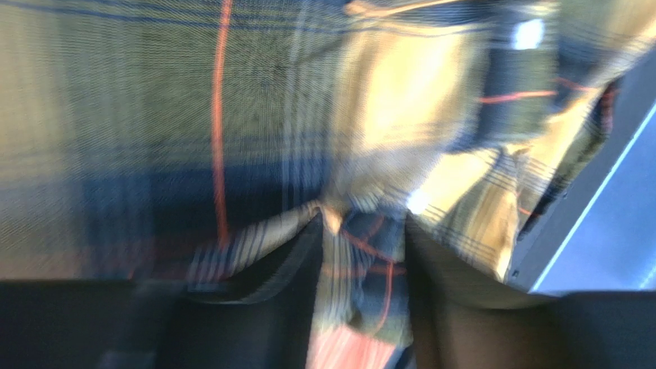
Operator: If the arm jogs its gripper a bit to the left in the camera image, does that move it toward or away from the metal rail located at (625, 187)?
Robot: Away from
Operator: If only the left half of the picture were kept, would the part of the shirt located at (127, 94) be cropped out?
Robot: No
